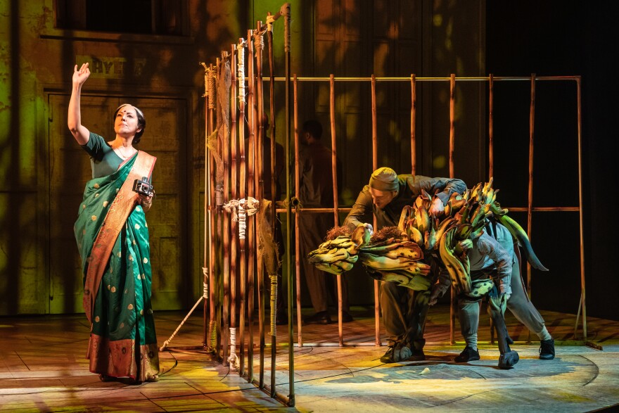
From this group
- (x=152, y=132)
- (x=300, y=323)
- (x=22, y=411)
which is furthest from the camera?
(x=152, y=132)

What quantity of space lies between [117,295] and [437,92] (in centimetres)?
458

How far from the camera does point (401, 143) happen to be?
8133 mm

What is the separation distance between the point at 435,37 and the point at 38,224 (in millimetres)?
4043

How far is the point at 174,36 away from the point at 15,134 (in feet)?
5.27

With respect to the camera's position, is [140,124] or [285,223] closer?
[140,124]

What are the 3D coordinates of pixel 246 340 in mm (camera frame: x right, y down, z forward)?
(-443, 941, 6055)

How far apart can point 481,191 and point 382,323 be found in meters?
2.39

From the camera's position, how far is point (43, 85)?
24.1 feet

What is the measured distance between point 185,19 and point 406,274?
12.6 ft

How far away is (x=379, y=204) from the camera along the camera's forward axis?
17.6ft

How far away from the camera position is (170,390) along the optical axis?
14.4ft

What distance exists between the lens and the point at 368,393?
14.1 feet

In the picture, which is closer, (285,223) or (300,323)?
(300,323)

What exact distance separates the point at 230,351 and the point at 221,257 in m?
0.96

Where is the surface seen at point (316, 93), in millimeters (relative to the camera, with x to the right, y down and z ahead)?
(68, -1034, 7898)

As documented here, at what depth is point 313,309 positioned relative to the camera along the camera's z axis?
8008 millimetres

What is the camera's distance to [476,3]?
27.3 ft

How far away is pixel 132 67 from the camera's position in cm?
753

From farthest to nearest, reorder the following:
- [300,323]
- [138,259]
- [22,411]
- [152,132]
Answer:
[152,132]
[300,323]
[138,259]
[22,411]

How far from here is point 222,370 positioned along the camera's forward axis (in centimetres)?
495

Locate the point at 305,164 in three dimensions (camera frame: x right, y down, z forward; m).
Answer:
(-0.03, -0.35, 7.18)
